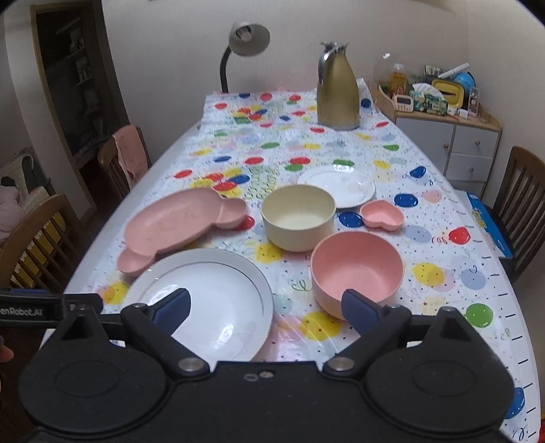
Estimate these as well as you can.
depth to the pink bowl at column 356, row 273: 32 cm
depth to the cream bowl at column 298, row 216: 41 cm
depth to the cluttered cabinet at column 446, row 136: 79 cm
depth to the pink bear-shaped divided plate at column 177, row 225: 46 cm
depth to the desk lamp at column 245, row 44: 68 cm
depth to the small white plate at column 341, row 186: 49 cm
